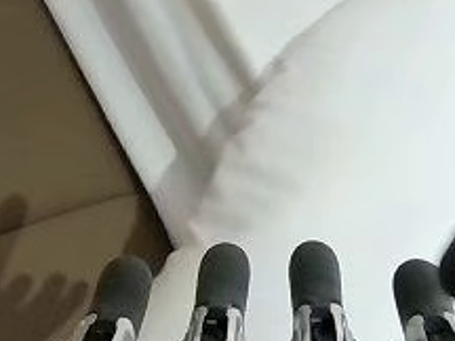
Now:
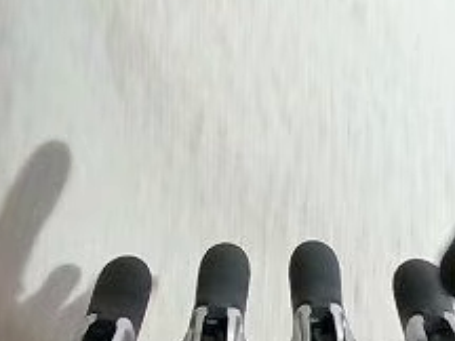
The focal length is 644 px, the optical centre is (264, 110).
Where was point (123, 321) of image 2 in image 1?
on the gripper
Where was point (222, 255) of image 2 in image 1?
on the gripper
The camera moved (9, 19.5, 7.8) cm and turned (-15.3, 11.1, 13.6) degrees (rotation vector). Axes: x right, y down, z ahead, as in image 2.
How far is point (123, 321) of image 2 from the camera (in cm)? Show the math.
Same point in image 1: it moves with the camera, so can't triangulate
Depth ~ 13.0 cm
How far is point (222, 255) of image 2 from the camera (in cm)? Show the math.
Same point in image 1: it moves with the camera, so can't triangulate
Depth ~ 15.6 cm
